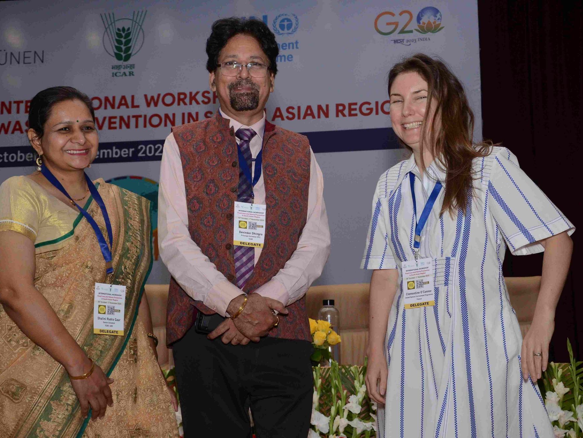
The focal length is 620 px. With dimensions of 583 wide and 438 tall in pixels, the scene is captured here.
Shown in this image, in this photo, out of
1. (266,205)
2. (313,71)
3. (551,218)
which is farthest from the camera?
(313,71)

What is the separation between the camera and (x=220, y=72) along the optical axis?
2.24 meters

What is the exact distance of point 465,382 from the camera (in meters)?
1.77

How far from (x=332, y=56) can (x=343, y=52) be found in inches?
4.4

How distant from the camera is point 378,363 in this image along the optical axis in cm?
199

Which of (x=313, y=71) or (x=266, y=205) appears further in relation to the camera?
(x=313, y=71)

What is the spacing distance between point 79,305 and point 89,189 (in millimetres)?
446

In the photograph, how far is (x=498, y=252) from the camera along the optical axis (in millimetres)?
1895

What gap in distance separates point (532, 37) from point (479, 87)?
76cm

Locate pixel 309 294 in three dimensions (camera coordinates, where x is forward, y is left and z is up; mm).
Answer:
(5247, -153, -637)

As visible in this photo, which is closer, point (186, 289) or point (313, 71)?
point (186, 289)

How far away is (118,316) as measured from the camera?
82.8 inches

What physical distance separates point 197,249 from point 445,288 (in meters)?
0.79

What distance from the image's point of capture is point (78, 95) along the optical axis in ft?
7.43

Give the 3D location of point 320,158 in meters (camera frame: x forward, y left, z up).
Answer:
(5.55, -0.26, 0.54)

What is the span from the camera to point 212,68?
231cm

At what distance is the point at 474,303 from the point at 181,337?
93cm

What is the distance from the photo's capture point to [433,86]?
1966mm

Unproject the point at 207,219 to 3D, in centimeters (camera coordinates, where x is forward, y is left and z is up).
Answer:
(208, 28, 0)

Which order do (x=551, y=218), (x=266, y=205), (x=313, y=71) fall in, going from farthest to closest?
(x=313, y=71) > (x=266, y=205) > (x=551, y=218)

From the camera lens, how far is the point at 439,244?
1.88 meters

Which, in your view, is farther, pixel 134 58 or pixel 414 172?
pixel 134 58

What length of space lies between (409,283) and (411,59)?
731 mm
